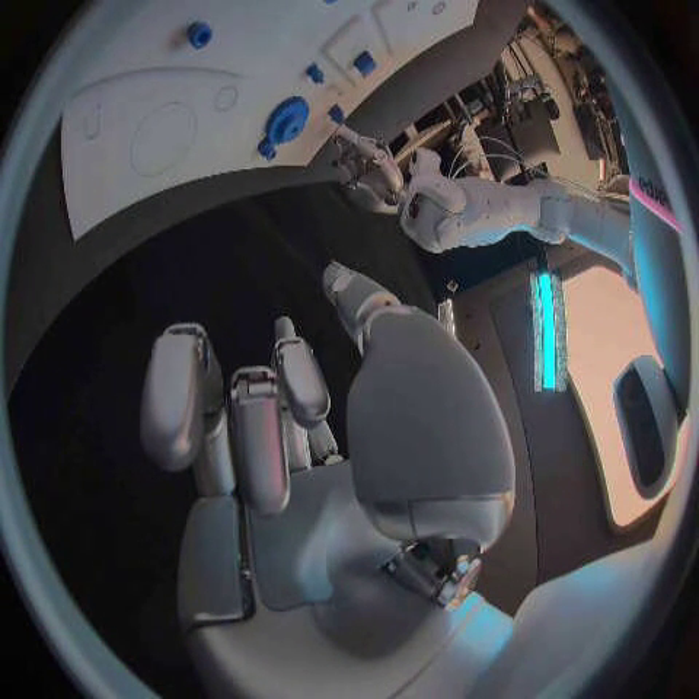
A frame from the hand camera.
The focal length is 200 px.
Less than 0.5 m from the camera: is that where pixel (326, 141) is?
a. No b. Yes

b.

From the camera, how far is pixel (191, 168)?
a. 0.042 m b. 0.092 m c. 0.136 m d. 0.063 m

c.

distance pixel (326, 141) and pixel (191, 168)
a. 0.161 m b. 0.090 m c. 0.507 m d. 0.285 m

d.

